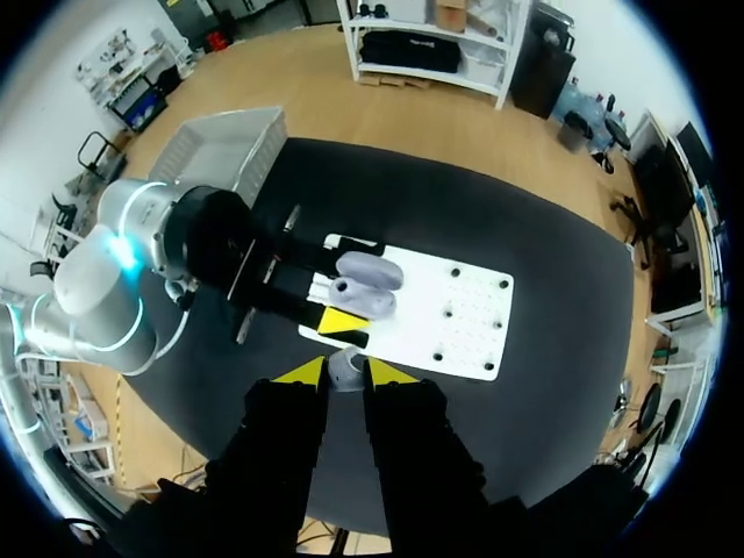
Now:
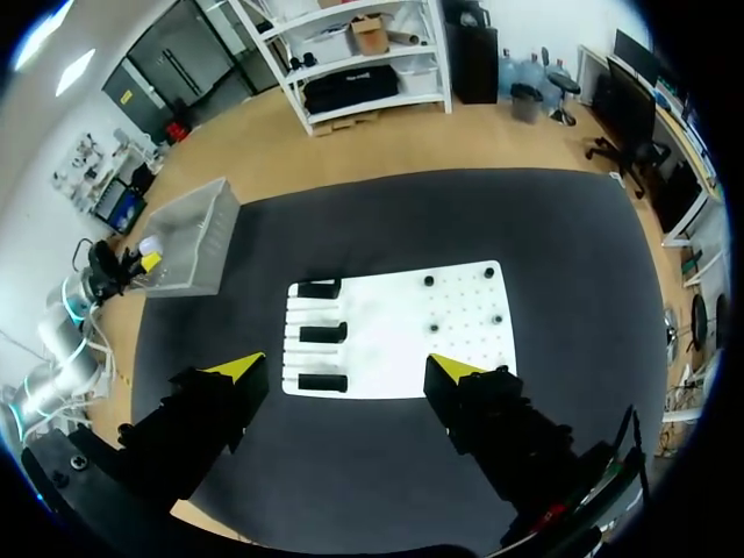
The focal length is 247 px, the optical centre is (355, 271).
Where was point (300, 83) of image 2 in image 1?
[362, 29]
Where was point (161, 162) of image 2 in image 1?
[192, 67]
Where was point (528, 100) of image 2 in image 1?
[578, 132]
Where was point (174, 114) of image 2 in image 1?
[219, 24]
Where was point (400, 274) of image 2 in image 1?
[433, 258]
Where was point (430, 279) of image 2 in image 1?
[457, 272]
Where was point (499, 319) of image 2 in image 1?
[499, 325]
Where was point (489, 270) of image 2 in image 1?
[505, 282]
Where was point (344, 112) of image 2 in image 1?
[397, 70]
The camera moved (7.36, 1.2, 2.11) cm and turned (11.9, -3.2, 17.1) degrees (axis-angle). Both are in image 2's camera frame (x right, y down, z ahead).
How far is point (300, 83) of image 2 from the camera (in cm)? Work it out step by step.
Same point in image 1: (362, 29)
Lens distortion: too large to triangulate
Estimated depth ≈ 168.3 cm
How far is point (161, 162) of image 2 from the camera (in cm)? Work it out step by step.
Same point in image 1: (192, 67)
Lens distortion: too large to triangulate
Estimated depth ≈ 311.6 cm
